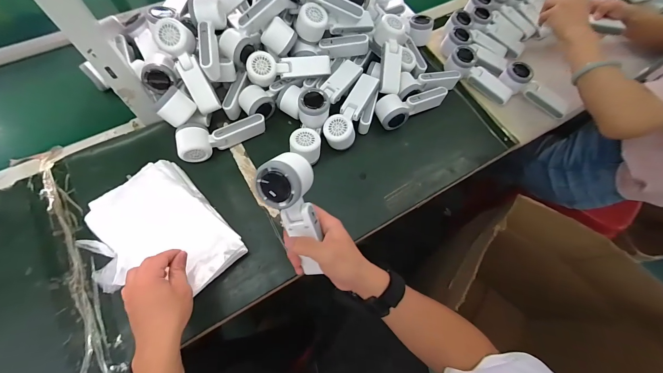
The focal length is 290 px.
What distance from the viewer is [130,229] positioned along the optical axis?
45.5 cm

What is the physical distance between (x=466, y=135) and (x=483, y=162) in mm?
73

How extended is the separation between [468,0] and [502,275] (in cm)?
103.4

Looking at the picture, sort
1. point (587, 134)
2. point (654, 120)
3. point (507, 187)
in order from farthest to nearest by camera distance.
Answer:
point (507, 187) > point (587, 134) > point (654, 120)

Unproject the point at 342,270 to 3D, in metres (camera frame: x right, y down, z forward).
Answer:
(0.014, 0.101, 0.343)

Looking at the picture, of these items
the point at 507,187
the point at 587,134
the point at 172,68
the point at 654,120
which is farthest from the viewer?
the point at 507,187

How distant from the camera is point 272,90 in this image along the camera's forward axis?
1.949ft

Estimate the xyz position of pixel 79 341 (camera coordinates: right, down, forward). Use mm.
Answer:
(-376, 232, 429)

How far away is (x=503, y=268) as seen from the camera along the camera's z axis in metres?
1.20

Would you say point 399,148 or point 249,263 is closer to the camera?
point 249,263

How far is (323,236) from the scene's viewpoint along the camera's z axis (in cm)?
36.9

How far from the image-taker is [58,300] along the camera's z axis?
447mm

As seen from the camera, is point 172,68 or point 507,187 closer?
point 172,68

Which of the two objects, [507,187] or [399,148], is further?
[507,187]

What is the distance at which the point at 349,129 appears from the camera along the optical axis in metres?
0.54

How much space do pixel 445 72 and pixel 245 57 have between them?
0.44 metres

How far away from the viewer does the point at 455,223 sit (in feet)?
4.44

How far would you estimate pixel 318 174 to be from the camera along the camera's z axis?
0.58 m

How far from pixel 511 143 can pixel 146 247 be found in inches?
28.55

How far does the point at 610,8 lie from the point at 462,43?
34.2 cm

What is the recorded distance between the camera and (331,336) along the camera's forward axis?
0.61m

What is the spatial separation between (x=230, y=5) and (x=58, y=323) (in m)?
0.63

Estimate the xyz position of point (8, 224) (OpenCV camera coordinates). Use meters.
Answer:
(-0.550, 0.065, 0.489)
